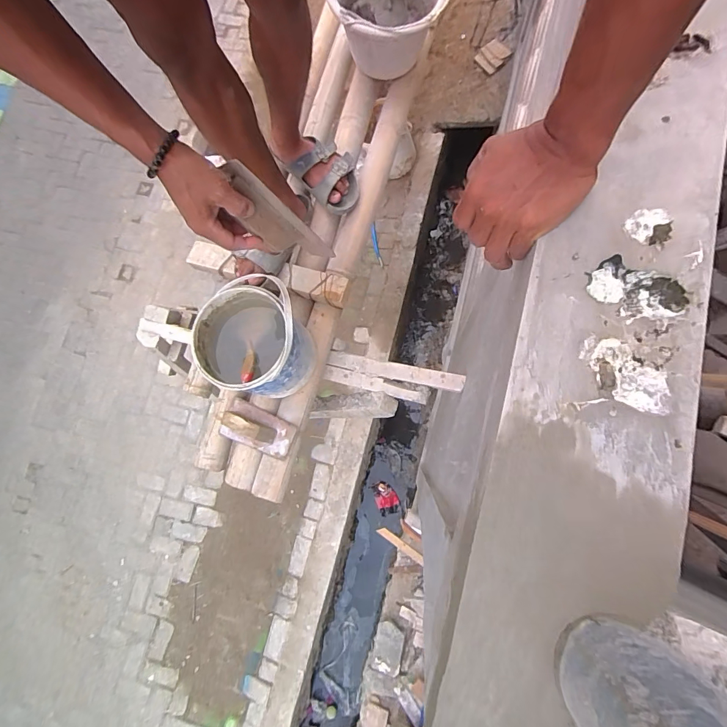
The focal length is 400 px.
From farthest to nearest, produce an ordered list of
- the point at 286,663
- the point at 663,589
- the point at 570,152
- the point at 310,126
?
the point at 286,663 → the point at 310,126 → the point at 570,152 → the point at 663,589

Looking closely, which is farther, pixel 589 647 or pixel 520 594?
pixel 520 594

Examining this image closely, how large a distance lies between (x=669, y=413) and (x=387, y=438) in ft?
7.10

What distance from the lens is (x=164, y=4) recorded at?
18.96 inches

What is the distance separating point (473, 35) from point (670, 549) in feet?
9.33

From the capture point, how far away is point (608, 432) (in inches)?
11.82

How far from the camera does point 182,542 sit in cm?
206.3

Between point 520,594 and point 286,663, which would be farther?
point 286,663

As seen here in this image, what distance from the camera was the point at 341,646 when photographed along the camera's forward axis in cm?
211.9

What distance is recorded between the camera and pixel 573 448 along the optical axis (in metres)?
0.30

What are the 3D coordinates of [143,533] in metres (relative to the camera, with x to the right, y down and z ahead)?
(-1.121, 0.863, 2.053)

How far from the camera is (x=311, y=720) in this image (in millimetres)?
2031

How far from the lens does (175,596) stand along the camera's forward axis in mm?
1988

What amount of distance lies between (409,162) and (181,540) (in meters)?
2.39

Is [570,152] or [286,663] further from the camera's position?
[286,663]

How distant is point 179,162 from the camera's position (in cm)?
41.4

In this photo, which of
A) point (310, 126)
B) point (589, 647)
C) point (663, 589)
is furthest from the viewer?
point (310, 126)

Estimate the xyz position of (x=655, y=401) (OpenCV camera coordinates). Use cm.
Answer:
(21.7, 2.8, 29.9)

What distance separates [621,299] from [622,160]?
5.05 inches

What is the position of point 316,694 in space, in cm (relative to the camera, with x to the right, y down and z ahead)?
(-24.1, 168.2, 205.2)

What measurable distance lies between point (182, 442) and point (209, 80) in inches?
76.04

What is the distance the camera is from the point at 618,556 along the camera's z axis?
10.97 inches

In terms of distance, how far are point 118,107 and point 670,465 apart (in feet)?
1.83
